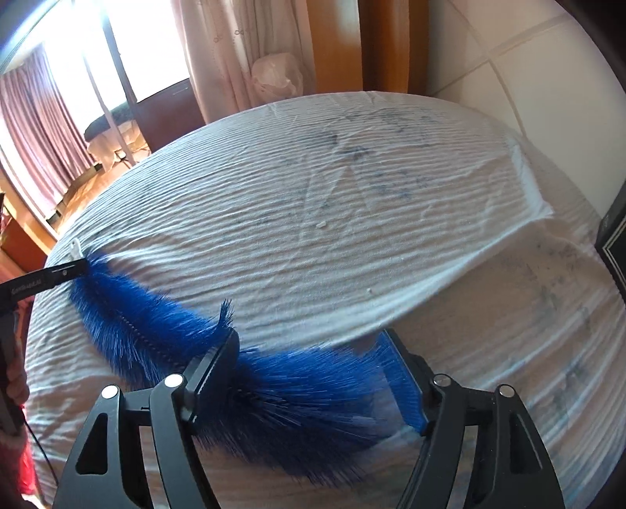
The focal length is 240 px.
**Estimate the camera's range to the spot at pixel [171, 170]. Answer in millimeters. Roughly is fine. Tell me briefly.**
Approximately 269mm.

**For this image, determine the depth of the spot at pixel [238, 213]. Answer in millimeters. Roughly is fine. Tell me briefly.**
Looks like 194mm.

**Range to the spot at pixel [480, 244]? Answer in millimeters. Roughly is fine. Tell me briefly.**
Estimated at 149mm.

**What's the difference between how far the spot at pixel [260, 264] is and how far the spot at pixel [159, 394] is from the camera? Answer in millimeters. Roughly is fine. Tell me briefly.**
Estimated 101mm.

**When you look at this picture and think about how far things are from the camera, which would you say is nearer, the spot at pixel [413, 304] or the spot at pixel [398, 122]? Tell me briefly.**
The spot at pixel [413, 304] is closer.

